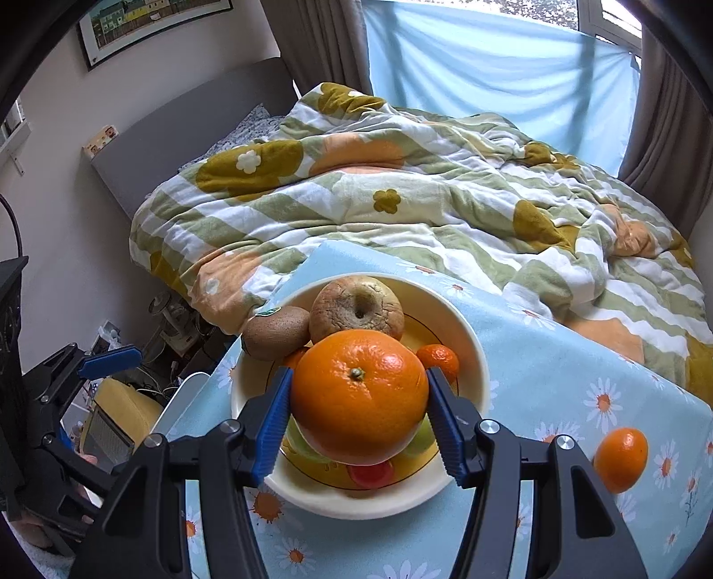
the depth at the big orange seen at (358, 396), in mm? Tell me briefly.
It's 90 mm away.
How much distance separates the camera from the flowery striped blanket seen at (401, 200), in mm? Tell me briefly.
It's about 592 mm away.
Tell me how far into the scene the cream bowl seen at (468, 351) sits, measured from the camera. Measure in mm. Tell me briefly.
About 195 mm from the camera.
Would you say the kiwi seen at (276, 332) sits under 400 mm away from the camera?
yes
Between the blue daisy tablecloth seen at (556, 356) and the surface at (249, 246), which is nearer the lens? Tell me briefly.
The nearer one is the blue daisy tablecloth seen at (556, 356).
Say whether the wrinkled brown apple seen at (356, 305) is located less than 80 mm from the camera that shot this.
no
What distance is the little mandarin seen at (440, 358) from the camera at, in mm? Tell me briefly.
185 mm from the camera.
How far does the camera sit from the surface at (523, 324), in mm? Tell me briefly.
Somewhere near 231 mm.
